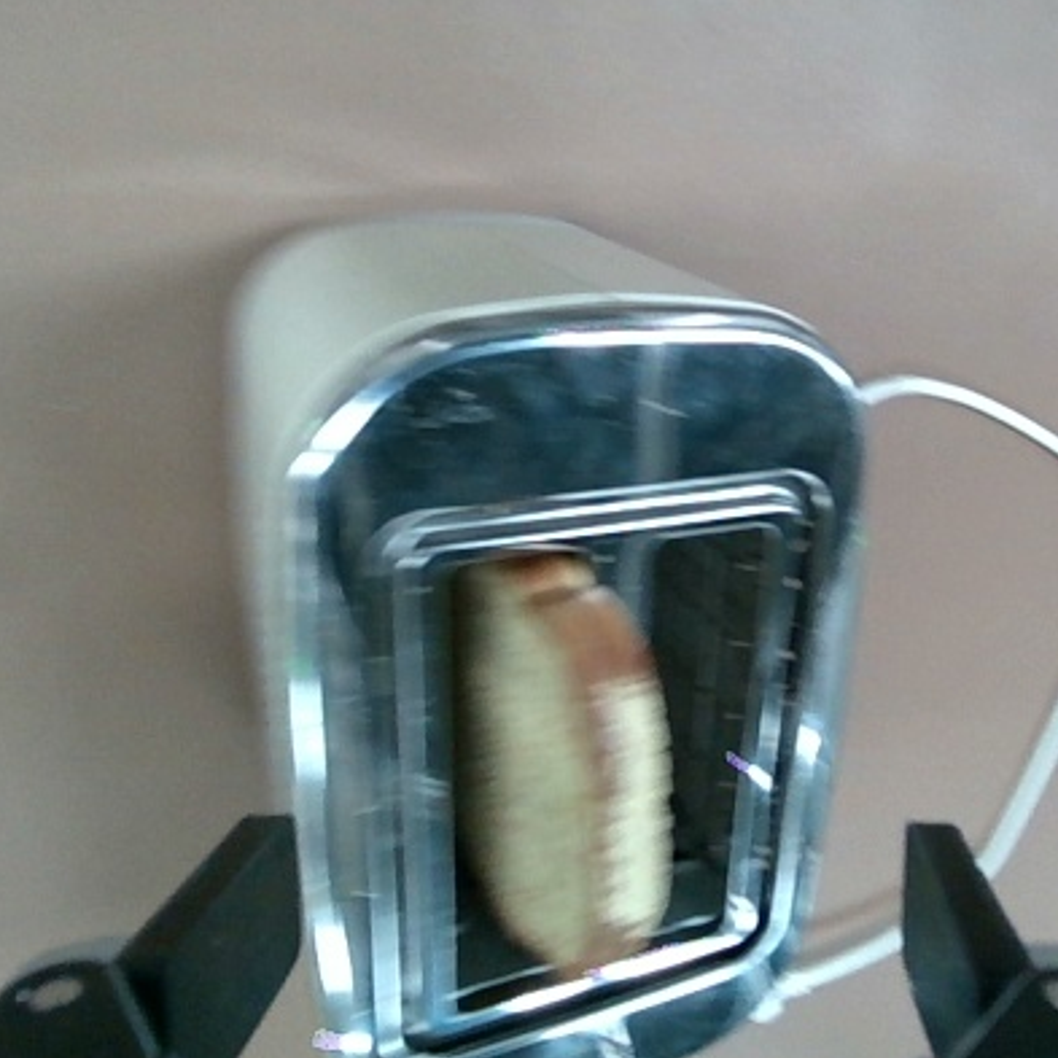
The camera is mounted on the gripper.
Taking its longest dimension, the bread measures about 105 mm.
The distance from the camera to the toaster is 239 mm.
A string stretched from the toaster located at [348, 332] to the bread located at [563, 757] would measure 109 mm.
